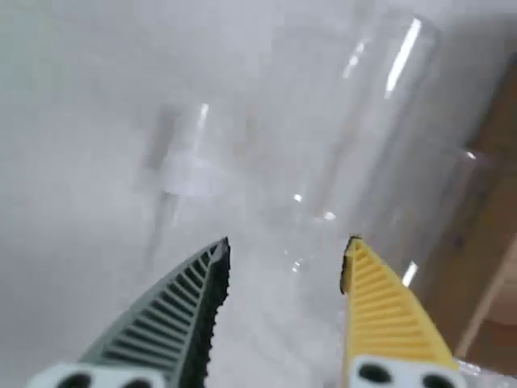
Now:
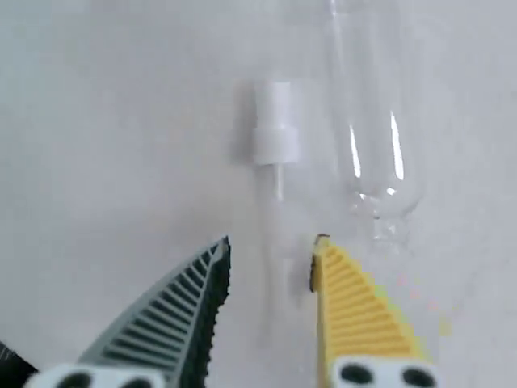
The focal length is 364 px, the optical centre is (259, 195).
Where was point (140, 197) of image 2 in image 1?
out of view
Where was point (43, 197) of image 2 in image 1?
out of view
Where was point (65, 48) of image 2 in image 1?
out of view
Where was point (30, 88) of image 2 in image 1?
out of view
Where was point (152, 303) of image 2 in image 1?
on the gripper
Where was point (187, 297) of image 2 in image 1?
on the gripper
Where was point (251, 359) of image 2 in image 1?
out of view
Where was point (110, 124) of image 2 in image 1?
out of view
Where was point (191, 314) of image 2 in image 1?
on the gripper
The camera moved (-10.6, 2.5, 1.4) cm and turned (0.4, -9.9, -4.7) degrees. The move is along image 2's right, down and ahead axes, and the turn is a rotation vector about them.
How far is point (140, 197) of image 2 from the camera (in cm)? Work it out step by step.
Match in image 1: out of view, so can't triangulate
Estimated depth ~ 19.8 cm
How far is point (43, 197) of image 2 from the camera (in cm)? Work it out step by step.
Match in image 1: out of view, so can't triangulate
Estimated depth ~ 20.7 cm
